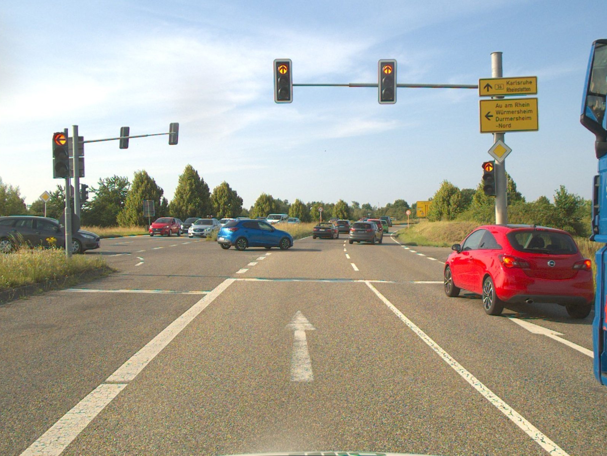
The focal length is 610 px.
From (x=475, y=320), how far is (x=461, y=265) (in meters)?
2.32

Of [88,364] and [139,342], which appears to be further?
[139,342]

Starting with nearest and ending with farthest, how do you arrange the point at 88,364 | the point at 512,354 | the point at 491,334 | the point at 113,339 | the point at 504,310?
the point at 88,364 → the point at 512,354 → the point at 113,339 → the point at 491,334 → the point at 504,310

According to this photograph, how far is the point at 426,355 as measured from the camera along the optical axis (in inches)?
279

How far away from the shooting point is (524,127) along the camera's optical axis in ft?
68.1

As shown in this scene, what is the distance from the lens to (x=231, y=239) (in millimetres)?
29400

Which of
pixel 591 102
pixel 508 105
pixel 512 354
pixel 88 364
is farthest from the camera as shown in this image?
pixel 508 105

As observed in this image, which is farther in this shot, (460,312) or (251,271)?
(251,271)

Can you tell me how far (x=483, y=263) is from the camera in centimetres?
1073

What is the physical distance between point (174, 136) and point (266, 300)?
102 feet

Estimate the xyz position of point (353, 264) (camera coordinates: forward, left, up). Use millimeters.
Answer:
(21319, -1736, -1212)

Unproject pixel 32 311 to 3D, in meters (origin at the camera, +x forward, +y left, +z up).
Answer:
(10.11, 4.46, -1.31)

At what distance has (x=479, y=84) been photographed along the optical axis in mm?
21265

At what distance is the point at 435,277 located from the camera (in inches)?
663

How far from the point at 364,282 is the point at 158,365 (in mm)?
9321

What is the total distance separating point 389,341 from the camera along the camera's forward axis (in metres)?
7.89

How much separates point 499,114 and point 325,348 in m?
16.1

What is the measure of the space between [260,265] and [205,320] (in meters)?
11.2

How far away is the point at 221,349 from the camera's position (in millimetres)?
7406

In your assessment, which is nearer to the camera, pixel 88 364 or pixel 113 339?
pixel 88 364

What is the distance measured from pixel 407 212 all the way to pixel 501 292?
6722 centimetres

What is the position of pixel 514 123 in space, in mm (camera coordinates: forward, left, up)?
(20923, -7215, 3398)

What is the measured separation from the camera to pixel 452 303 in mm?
11895
